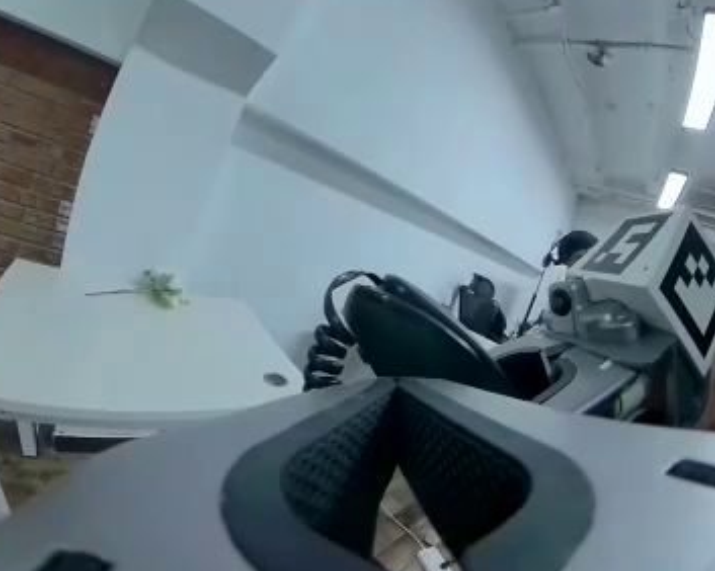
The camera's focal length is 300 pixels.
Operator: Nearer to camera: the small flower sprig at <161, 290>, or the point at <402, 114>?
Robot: small flower sprig at <161, 290>
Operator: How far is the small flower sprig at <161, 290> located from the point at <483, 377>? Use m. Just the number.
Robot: 0.999
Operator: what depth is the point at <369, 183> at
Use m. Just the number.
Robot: 1.329
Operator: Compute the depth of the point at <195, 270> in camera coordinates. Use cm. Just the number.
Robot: 101.0
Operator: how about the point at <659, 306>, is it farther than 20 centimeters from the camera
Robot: No
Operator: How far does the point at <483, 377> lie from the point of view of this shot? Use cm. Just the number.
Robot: 13.2
